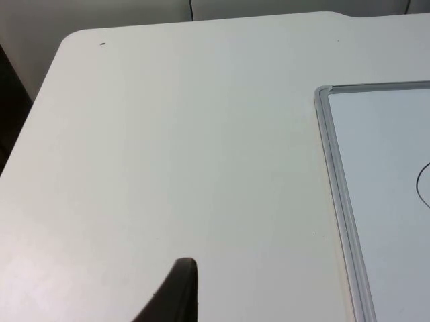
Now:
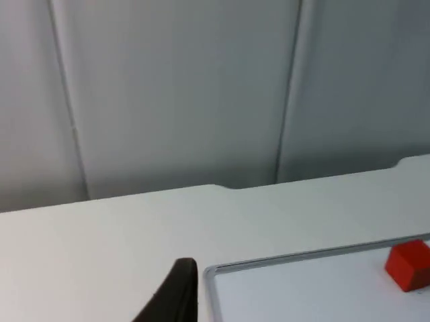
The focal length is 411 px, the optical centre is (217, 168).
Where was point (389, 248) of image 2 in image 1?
out of view
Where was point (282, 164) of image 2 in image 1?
out of view
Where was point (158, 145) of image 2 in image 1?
out of view
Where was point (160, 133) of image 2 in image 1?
out of view
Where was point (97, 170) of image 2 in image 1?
out of view
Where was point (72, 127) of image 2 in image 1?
out of view
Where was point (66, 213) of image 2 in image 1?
[172, 31]
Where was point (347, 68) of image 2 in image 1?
out of view
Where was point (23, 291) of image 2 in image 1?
[132, 92]
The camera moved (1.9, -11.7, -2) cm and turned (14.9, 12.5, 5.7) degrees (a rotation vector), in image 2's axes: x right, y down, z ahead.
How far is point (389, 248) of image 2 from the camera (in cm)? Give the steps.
Same point in image 1: out of view, so can't triangulate
Depth by eye: about 66.5 cm
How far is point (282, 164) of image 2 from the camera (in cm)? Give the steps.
Same point in image 1: out of view, so can't triangulate
Depth by eye: about 88.4 cm
